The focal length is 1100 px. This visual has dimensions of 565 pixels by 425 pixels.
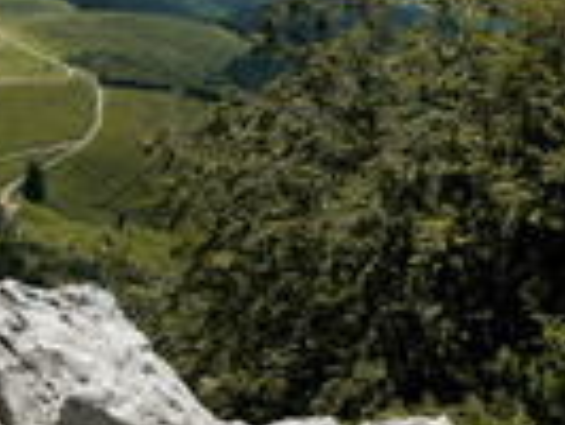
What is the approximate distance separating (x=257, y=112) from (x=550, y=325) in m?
15.1

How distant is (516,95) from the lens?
32.9 metres

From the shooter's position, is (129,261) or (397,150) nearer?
(397,150)

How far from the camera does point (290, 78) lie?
4055 cm

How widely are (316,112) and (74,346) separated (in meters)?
16.6

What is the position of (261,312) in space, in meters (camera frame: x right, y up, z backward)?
(-0.33, -2.93, -35.66)

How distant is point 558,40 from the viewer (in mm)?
34947

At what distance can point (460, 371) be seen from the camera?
32324mm

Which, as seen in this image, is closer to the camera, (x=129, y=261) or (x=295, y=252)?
(x=295, y=252)

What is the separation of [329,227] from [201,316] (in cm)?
755

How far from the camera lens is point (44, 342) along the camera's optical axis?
75.5ft

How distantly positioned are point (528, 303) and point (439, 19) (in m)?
12.1

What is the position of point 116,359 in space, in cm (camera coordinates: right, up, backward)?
(-270, -263, -2309)

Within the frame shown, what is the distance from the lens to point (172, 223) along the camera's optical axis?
1595 inches

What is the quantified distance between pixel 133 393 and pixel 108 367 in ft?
8.79

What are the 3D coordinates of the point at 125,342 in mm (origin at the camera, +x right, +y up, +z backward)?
(-2724, -2474, -24540)

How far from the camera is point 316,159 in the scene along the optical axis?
1447 inches

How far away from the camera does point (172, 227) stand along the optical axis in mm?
41138

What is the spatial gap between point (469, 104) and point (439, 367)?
25.6 feet

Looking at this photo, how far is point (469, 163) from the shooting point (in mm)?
30900
